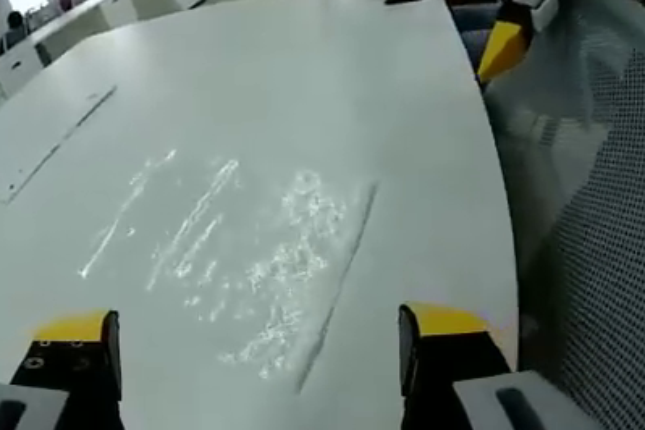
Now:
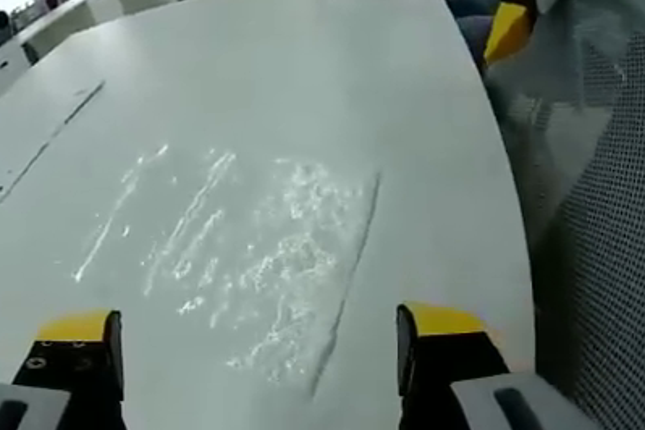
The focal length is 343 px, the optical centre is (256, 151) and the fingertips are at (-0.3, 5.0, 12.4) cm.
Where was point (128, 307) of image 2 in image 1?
[127, 306]
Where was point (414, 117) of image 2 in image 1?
[413, 130]
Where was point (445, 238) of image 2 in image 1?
[436, 246]
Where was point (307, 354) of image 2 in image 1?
[296, 353]
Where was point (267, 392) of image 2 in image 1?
[264, 388]
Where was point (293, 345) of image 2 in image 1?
[283, 344]
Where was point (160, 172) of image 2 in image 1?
[168, 175]
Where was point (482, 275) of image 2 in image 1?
[471, 282]
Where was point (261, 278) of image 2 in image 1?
[257, 280]
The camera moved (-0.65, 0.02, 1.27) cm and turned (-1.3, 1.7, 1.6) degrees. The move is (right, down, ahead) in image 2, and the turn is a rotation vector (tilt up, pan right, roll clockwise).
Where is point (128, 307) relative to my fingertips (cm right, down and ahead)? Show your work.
In image 1: (127, 306)
Lens distortion: too large to triangulate
Estimated depth ≈ 22.0 cm
Right of the camera ≈ -9.4 cm
Down from the camera ≈ 11.5 cm
Offset = (right, down, depth) − fingertips = (-9.4, 11.5, 22.0) − (-0.3, 5.0, 12.4) = (-9.1, 6.5, 9.6) cm
Between the fingers? no
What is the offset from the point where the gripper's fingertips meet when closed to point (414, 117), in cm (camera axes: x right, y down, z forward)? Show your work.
In image 1: (413, 130)
Lens distortion: noticeable, but triangulation still works here
Without the rotation = (413, 130) rotated by (1.3, -1.7, -1.6) degrees = (400, 118)
Parallax in x = 400 − 414 = -14 px
Pixels from centre = 400 − 256 = 144 px
Depth = (focal length × move right − pixels from centre × move ahead) / parallax = (343 × (-0.65) − 144 × 1.27) / (-14) = (-222.95 − 182.88) / (-14) = -405.83 / (-14) = 29.0 cm
Right of the camera ≈ 14.6 cm
Down from the camera ≈ -3.1 cm
Offset = (right, down, depth) − fingertips = (14.6, -3.1, 29.0) − (-0.3, 5.0, 12.4) = (14.9, -8.1, 16.6) cm
Between the fingers? no
